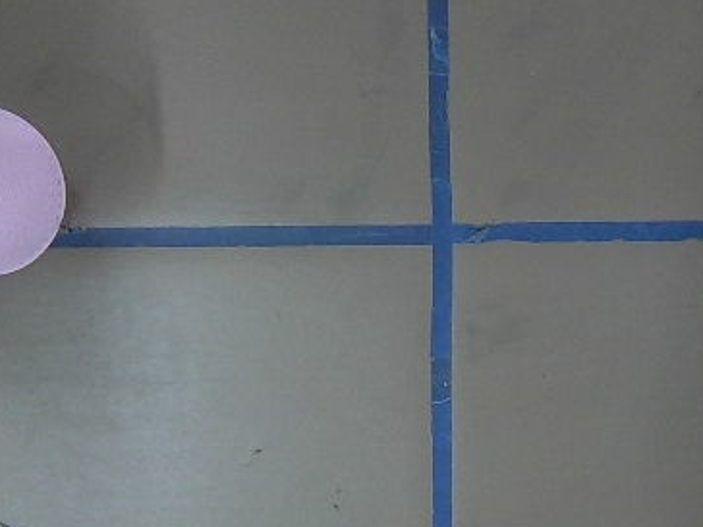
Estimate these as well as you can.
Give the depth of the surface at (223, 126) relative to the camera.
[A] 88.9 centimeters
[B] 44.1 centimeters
B

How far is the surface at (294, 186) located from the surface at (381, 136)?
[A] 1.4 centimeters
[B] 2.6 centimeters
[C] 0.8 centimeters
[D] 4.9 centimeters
D

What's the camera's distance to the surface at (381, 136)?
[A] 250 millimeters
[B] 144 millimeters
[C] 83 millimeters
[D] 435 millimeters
D

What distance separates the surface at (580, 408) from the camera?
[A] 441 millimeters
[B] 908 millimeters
A

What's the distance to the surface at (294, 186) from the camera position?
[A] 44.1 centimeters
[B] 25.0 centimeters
A

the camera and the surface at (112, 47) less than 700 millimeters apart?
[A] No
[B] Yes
B

